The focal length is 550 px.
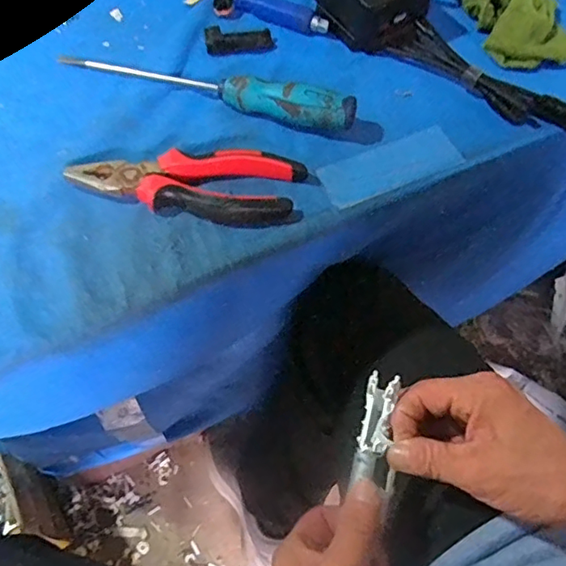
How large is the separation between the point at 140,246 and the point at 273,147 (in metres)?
0.129

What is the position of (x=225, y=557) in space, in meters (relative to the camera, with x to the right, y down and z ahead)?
(-0.088, 0.424, 0.851)

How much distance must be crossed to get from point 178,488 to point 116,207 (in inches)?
25.22

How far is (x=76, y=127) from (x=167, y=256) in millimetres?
142

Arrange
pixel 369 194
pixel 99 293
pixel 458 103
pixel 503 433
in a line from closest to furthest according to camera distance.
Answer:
pixel 503 433
pixel 99 293
pixel 369 194
pixel 458 103

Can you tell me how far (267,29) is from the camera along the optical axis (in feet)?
1.600

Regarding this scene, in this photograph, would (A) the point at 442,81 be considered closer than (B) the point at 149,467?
Yes

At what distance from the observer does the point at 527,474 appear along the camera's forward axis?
0.296 m

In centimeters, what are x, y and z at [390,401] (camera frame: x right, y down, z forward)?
(7.1, 7.8, 36.5)

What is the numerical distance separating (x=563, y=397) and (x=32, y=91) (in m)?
0.933

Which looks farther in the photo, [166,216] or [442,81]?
[442,81]

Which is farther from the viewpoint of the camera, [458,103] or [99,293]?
[458,103]

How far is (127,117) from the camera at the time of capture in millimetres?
433

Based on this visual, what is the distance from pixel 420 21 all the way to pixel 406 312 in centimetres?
28.8

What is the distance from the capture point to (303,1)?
1.632ft

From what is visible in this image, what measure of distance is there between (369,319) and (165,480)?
1.610 ft

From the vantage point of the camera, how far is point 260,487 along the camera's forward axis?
2.560 ft

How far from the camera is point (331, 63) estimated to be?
471mm

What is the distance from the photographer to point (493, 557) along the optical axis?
0.348m

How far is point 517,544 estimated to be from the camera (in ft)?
1.158

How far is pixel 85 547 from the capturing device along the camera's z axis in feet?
2.785

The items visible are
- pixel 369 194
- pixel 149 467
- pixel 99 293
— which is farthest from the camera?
pixel 149 467

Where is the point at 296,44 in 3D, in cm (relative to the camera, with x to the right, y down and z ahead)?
(1.2, -20.9, 48.1)
